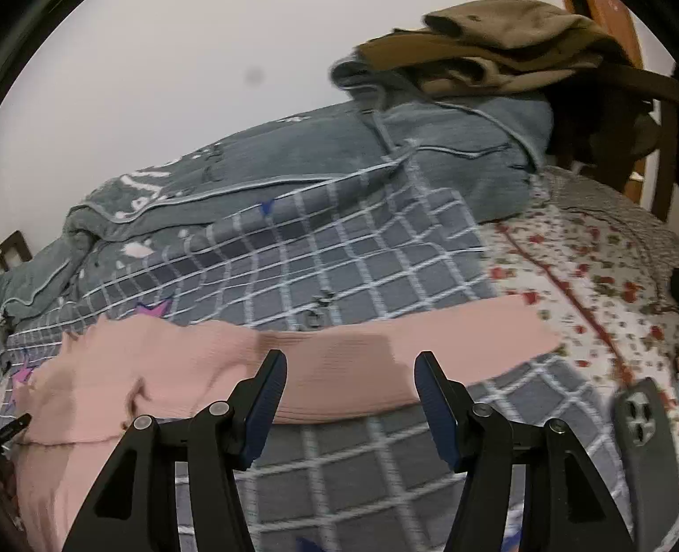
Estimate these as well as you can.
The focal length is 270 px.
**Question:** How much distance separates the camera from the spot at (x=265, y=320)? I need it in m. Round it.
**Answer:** 0.26 m or so.

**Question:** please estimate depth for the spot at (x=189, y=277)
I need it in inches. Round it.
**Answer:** Roughly 14 in.

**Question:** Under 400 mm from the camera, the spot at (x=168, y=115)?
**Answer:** No.

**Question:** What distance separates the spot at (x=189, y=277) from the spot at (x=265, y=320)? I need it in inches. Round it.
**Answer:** Roughly 7 in.

